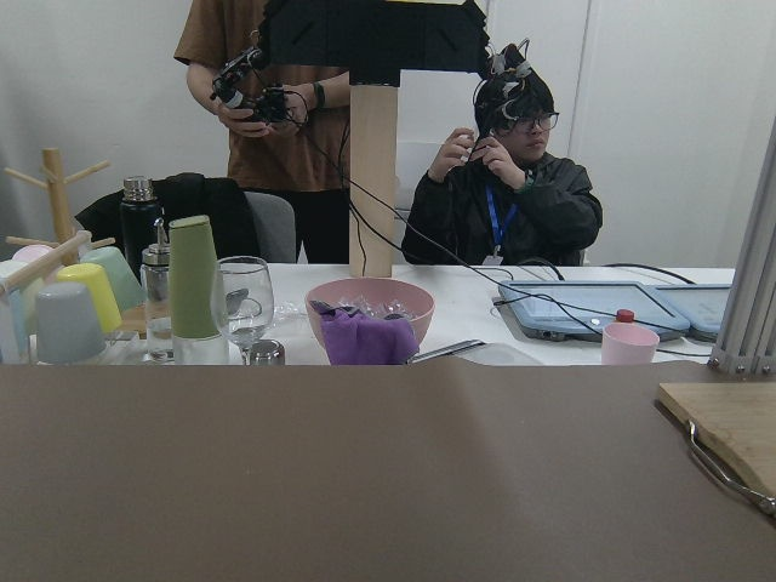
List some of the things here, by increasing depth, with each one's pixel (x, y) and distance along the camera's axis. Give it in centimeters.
1. wooden cutting board: [736, 421], 52.9 cm
2. clear wine glass: [241, 295], 65.8 cm
3. gray cup: [68, 323], 66.2 cm
4. yellow cup: [93, 277], 72.5 cm
5. purple cloth: [358, 338], 75.6 cm
6. pink cup: [29, 254], 77.6 cm
7. pink cup: [622, 343], 77.9 cm
8. clear glass bottle: [155, 258], 79.7 cm
9. green cup: [127, 291], 81.7 cm
10. pink bowl: [376, 291], 93.4 cm
11. black thermos bottle: [140, 207], 98.9 cm

